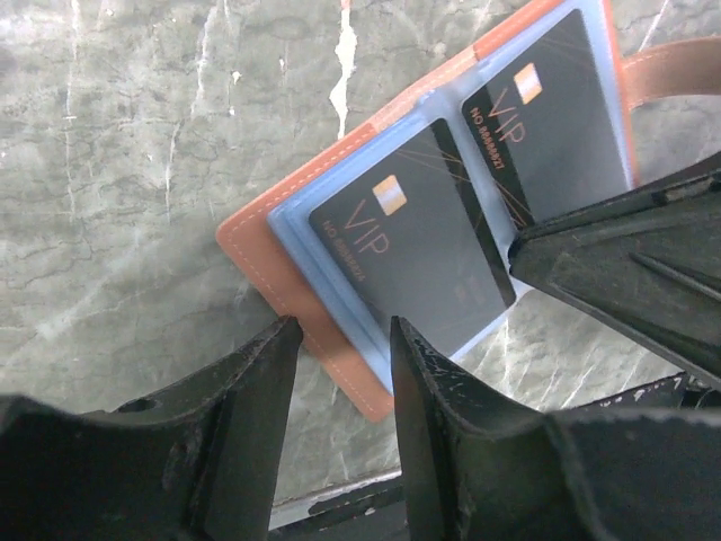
Please work out how wide the dark grey credit card at (407, 233) is.
a) 3.2 centimetres
b) 5.3 centimetres
c) 8.6 centimetres
b
